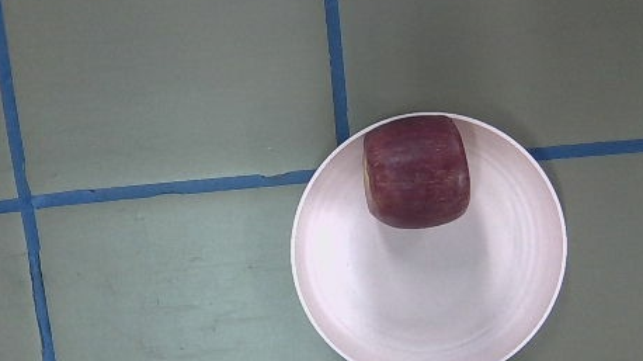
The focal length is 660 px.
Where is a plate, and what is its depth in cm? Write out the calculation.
Location: (435, 311)
Endpoints: (291, 248), (566, 248)
Size in pixels = 566 - 291 = 275 px
Physical size: about 19.8 cm
Depth = focal length * physical size / size in pixels = 660 * 19.8 / 275 = 47.5 cm
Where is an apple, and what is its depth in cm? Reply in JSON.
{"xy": [414, 173], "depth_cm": 40.8}
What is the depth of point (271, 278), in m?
0.50
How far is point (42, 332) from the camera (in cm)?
50.3
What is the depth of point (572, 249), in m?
0.50
